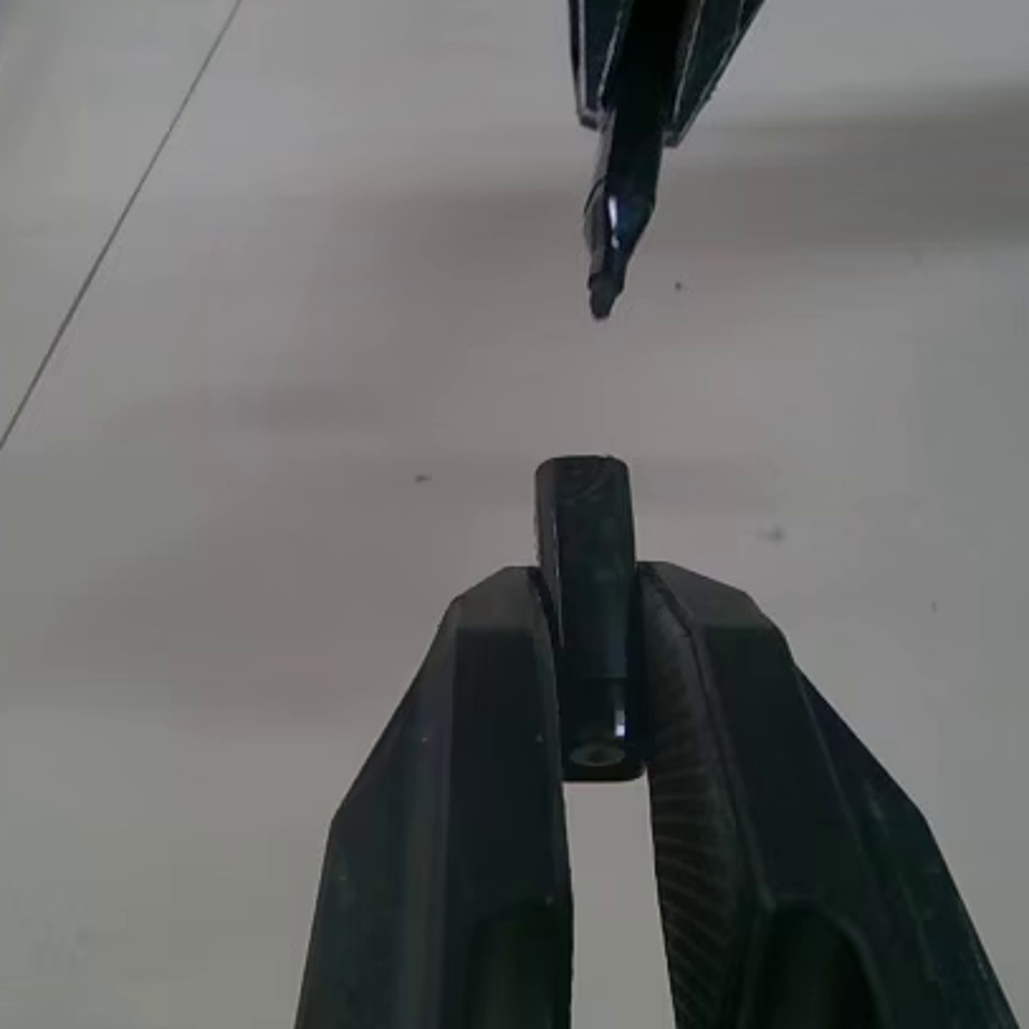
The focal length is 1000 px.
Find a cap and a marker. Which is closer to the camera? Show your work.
Cap: pixel (587, 570), depth: about 9.5 cm
Marker: pixel (625, 185), depth: about 13.4 cm
Depths: 9.5 < 13.4
Closer to the camera: cap
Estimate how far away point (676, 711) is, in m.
0.078
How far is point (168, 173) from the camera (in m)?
0.338
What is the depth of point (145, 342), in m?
0.284
